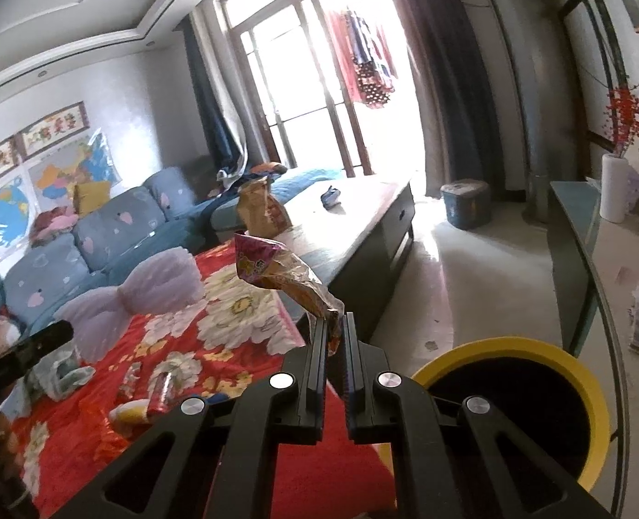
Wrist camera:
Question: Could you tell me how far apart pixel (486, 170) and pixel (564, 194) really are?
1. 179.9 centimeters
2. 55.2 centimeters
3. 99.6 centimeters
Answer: 3.

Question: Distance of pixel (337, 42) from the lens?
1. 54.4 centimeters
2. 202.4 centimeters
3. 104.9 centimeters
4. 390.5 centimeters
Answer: 2.

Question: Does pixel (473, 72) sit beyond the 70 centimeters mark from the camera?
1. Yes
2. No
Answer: 1.

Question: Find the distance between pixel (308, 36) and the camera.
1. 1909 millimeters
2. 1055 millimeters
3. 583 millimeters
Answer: 1.

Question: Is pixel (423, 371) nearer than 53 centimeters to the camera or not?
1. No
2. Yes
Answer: 2.

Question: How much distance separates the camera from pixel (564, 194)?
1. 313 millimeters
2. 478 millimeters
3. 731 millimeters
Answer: 3.

